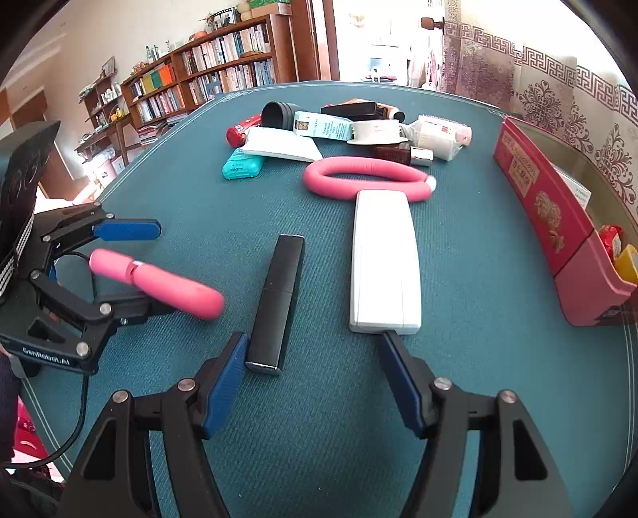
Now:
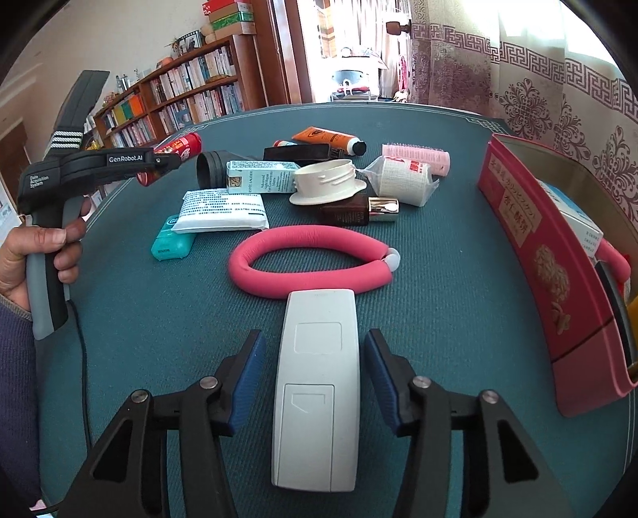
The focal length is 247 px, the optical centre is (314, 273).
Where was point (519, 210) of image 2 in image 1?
[523, 170]
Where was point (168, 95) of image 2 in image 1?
[200, 67]
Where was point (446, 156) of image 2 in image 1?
[468, 130]
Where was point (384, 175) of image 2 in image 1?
[422, 132]
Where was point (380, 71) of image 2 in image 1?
[409, 62]
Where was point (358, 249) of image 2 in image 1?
[405, 175]
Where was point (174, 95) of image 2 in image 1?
[206, 67]
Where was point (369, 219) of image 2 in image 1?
[410, 161]
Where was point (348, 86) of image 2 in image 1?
[376, 73]
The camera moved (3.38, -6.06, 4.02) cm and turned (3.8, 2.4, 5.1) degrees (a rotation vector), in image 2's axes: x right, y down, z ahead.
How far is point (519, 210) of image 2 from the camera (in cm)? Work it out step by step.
Match in image 1: (523, 170)
Lens distortion: too large to triangulate
Depth ~ 13.7 cm
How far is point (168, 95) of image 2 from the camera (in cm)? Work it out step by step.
Match in image 1: (200, 67)
Lens distortion: too large to triangulate
Depth ~ 110.5 cm
